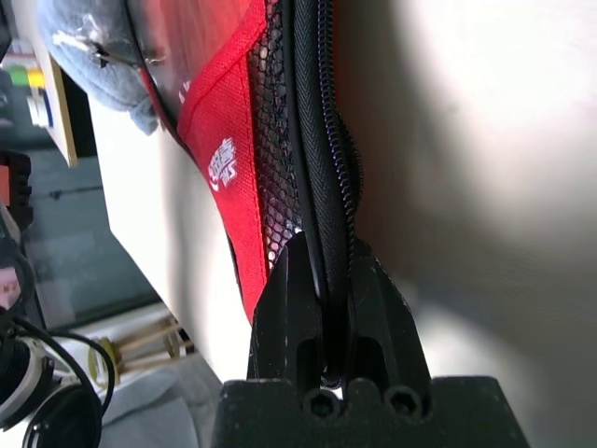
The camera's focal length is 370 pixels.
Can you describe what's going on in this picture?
A black gripper is pinching the zippered edge of a red and black mesh pouch on a pale table, with a bluish-grey fuzzy item and some clutter in the background.
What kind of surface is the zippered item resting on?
A pale, off-white tabletop
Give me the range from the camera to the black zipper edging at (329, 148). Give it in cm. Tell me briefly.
9.1 cm, roughly.
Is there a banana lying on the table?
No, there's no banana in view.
